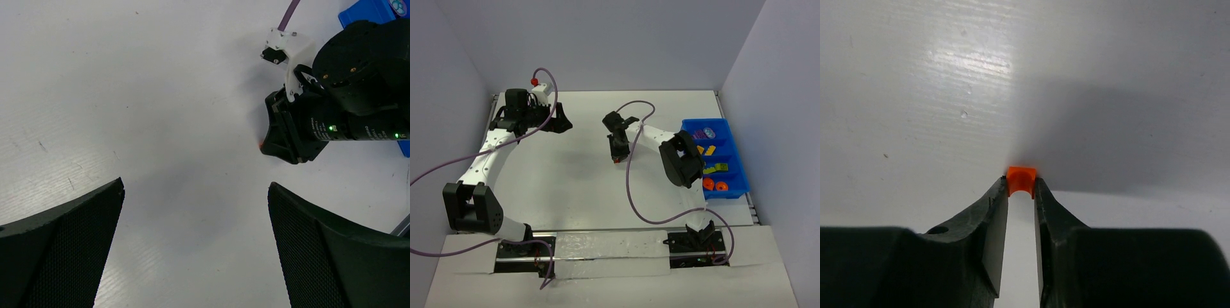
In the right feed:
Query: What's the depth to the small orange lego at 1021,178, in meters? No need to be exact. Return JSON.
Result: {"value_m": 0.14}
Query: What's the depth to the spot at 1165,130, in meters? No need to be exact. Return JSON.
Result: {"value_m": 0.12}
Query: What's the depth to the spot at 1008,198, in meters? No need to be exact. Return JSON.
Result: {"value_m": 0.16}
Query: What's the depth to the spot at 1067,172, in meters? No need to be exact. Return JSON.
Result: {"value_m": 0.14}
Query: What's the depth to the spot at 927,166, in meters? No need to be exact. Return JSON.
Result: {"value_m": 0.15}
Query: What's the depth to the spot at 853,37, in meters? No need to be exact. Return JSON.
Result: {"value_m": 0.11}
